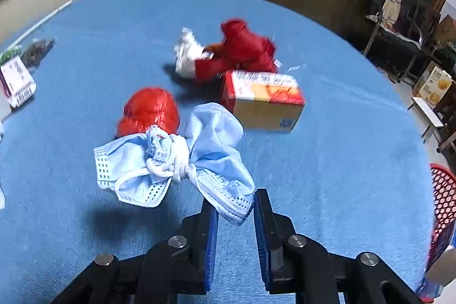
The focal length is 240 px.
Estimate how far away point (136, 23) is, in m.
0.395
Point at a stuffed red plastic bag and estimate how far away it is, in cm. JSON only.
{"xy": [150, 106], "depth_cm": 19.5}
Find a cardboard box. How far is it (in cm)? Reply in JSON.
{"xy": [266, 101], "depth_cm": 23.4}
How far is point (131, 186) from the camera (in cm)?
10.9
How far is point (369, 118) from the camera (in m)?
0.331
